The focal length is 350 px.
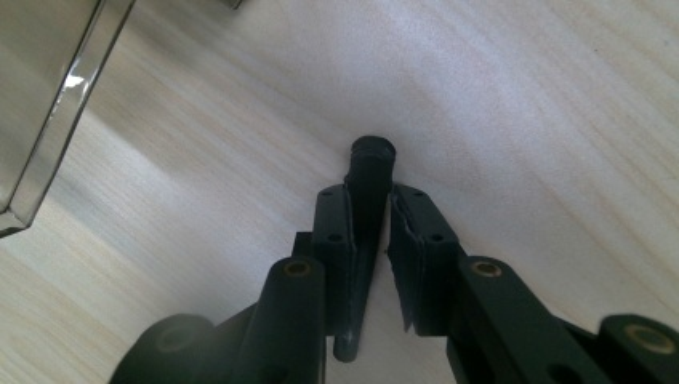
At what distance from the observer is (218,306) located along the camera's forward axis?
127mm

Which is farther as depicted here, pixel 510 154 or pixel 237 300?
pixel 237 300

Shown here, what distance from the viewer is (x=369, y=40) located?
99 millimetres

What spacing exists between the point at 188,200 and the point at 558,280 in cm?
12.4

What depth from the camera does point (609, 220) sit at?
0.10 metres

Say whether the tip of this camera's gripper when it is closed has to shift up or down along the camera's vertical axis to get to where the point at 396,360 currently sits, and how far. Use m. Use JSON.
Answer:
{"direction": "down", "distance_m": 0.054}

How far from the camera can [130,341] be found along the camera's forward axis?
0.446 ft

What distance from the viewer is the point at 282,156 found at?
0.11 m

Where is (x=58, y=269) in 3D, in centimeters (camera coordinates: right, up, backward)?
(-10.7, -3.0, -13.2)

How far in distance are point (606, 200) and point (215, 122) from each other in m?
0.12

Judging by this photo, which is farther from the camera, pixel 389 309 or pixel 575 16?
pixel 389 309

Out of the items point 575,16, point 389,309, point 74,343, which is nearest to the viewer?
point 575,16

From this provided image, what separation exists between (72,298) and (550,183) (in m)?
0.17

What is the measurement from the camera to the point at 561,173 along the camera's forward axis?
0.334 ft

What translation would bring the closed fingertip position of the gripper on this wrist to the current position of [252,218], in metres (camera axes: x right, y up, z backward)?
(-0.038, -0.002, -0.005)

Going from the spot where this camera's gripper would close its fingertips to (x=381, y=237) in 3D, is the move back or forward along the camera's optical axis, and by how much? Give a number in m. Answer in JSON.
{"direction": "back", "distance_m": 0.017}

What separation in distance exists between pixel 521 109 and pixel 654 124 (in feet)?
0.12

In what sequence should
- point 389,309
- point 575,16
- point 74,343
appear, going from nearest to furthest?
1. point 575,16
2. point 389,309
3. point 74,343

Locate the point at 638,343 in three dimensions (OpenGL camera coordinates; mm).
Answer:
(44, -22, -51)

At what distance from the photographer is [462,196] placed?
107mm

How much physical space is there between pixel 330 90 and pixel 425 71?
2.8 centimetres

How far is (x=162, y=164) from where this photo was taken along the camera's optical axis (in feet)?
0.38

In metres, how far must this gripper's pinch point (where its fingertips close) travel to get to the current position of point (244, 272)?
0.05

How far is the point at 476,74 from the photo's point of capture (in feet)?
0.32

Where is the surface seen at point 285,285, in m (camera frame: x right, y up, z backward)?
(-0.010, -0.017, -0.063)
